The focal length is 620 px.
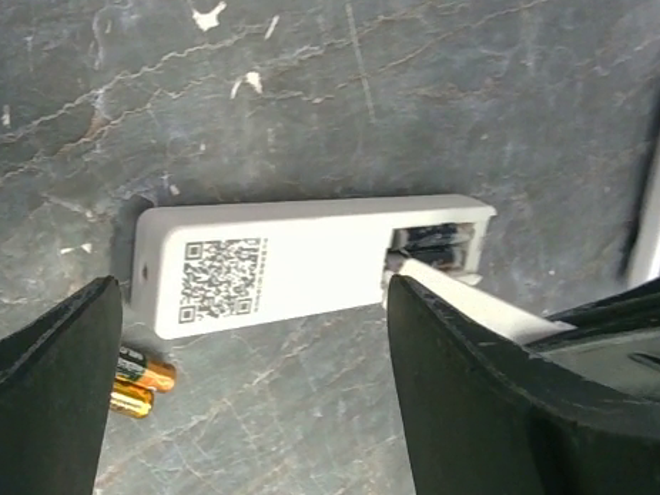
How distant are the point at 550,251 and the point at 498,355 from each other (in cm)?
25.7

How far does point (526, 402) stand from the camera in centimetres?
8.0

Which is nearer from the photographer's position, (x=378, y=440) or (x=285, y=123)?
(x=285, y=123)

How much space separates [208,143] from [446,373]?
11.3 centimetres

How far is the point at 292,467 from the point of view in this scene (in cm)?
26.4

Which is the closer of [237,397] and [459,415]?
[459,415]

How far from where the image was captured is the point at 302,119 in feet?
0.68

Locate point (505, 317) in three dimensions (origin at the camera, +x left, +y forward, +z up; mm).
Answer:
(-60, 223, -24)

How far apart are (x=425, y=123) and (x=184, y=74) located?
10.7cm

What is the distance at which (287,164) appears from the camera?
209mm

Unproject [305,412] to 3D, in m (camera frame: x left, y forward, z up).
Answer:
(0.011, 0.257, -0.068)

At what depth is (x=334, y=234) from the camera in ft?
0.67

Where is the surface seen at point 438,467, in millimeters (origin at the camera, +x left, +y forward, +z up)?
(-18, 112, -38)

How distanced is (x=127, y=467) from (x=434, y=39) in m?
0.19

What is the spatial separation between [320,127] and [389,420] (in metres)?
0.15

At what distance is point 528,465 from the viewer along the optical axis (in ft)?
0.25

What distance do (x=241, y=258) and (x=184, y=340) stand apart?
43mm

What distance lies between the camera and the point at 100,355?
4.90 inches

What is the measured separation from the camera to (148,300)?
17.4 cm

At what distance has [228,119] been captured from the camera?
189 mm

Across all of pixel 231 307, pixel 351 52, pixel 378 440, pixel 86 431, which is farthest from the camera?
pixel 378 440

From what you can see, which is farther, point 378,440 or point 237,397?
point 378,440

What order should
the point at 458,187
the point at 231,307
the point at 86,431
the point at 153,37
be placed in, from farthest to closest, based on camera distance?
the point at 458,187, the point at 231,307, the point at 153,37, the point at 86,431
